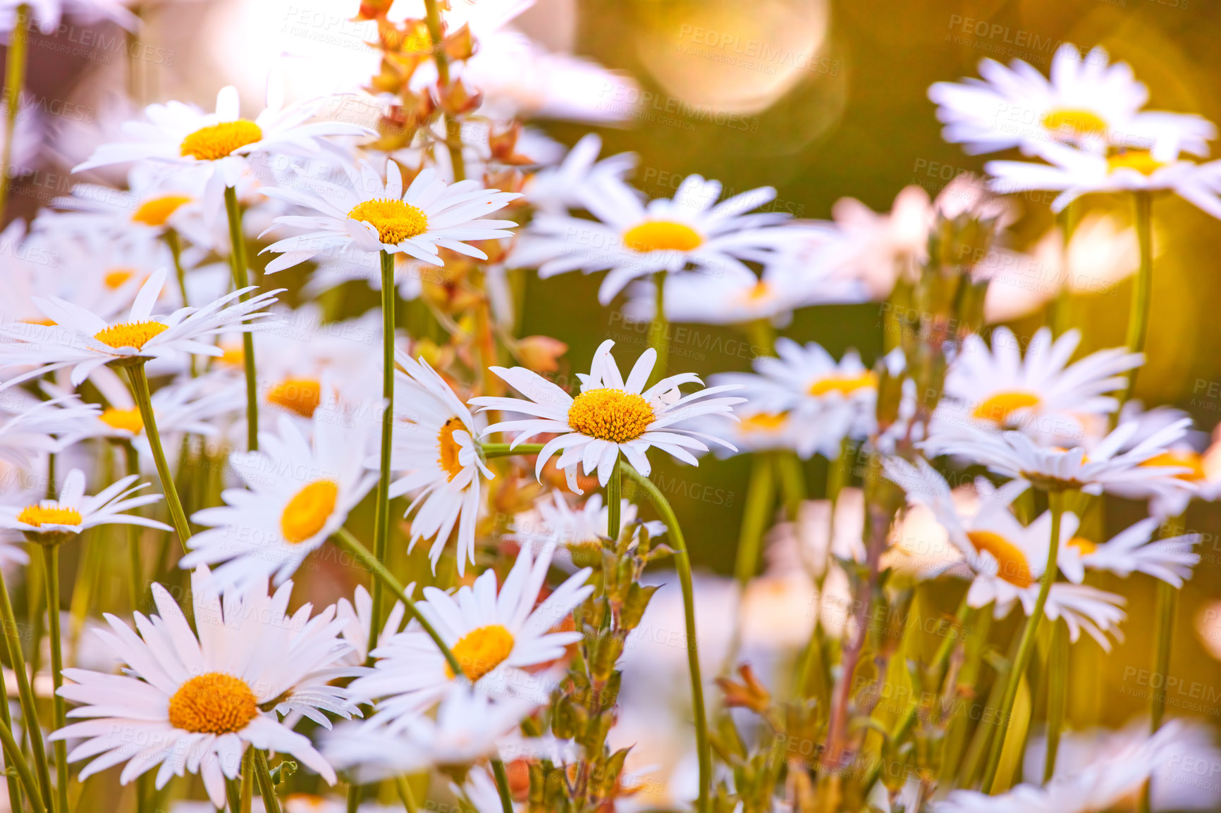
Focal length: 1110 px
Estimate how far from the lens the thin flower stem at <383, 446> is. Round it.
Approximately 9 inches.
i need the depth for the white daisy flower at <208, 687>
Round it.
Approximately 8 inches.
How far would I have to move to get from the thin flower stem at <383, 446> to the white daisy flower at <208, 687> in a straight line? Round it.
Approximately 2 inches.
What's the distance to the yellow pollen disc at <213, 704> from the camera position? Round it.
Approximately 8 inches.
